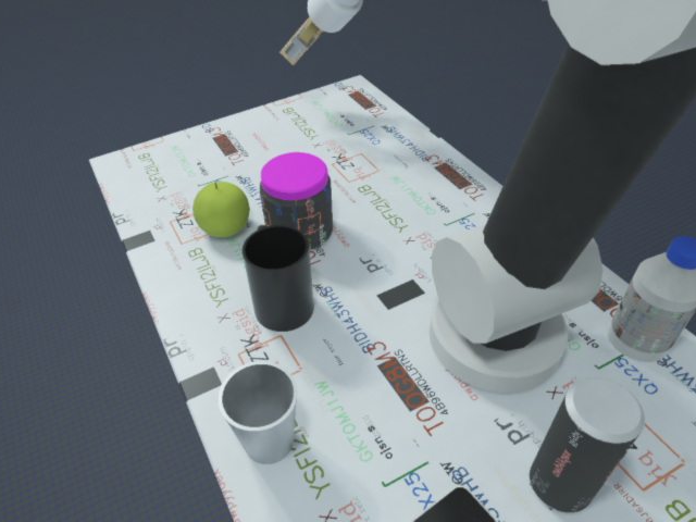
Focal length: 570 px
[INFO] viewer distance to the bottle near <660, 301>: 21.6 inches.
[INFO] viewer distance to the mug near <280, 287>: 23.1 inches.
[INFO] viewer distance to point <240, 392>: 20.4 inches.
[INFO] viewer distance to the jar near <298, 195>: 26.1 inches.
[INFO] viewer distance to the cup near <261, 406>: 21.4 inches.
